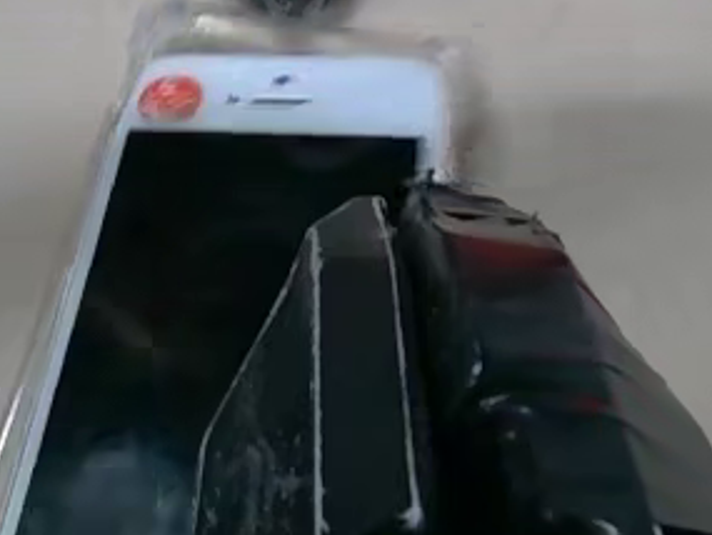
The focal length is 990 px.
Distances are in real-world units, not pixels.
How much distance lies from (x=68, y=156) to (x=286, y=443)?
12.3 cm

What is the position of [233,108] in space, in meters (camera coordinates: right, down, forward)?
(-0.020, -0.026, 0.161)

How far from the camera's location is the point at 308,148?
6.20 inches

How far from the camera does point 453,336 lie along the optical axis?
68 millimetres

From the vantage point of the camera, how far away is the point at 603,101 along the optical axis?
0.576ft

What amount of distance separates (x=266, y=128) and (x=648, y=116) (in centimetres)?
6.8

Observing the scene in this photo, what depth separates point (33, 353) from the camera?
0.158 m

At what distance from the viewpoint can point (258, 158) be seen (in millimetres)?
157

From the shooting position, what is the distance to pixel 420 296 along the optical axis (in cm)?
7.5

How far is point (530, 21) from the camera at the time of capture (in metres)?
0.183

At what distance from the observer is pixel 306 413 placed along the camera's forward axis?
0.063m

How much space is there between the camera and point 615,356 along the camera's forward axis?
0.223 ft

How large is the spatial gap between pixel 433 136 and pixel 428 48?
0.100 ft

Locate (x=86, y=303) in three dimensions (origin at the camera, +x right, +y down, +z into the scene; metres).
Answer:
(-0.040, 0.005, 0.146)

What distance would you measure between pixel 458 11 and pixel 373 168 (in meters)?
0.046

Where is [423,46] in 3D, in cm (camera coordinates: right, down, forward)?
(1.2, -4.1, 18.1)

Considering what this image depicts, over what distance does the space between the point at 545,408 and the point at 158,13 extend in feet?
0.467
